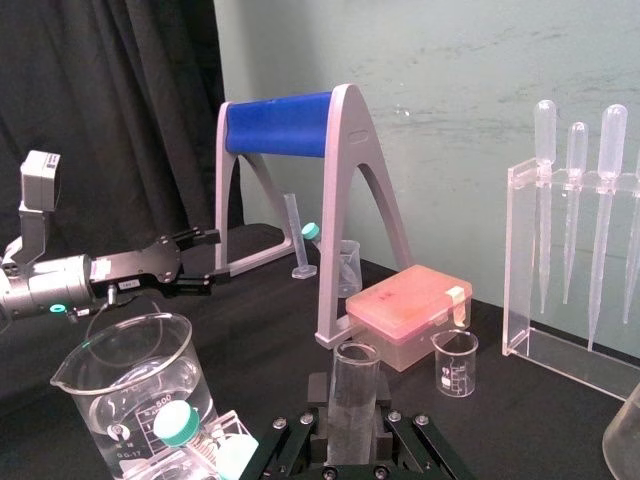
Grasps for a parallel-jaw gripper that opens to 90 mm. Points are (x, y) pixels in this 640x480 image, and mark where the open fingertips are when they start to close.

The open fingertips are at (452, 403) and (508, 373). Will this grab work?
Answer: No

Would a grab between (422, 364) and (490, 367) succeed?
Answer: Yes

